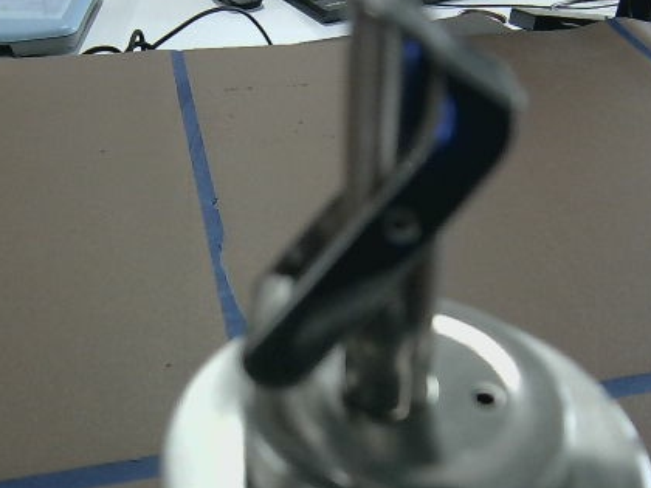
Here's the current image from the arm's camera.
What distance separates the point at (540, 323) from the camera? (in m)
0.357
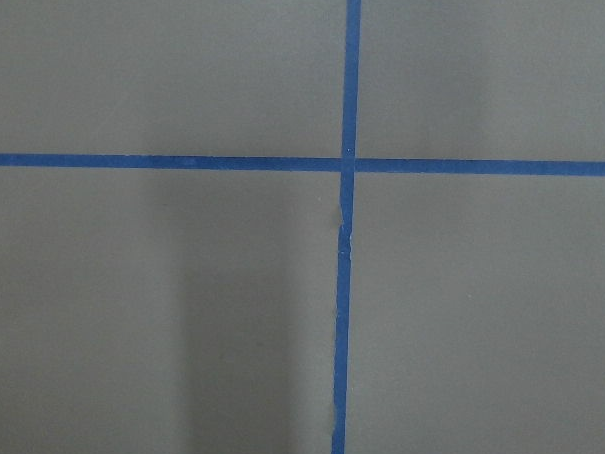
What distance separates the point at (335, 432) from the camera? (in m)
0.359
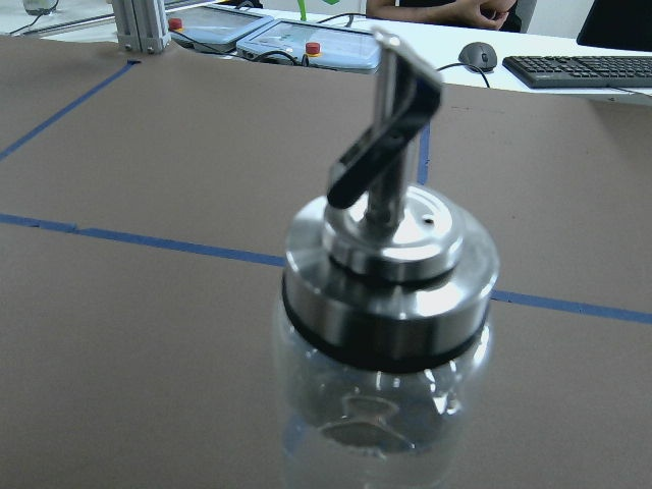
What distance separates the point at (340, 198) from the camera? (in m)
0.103
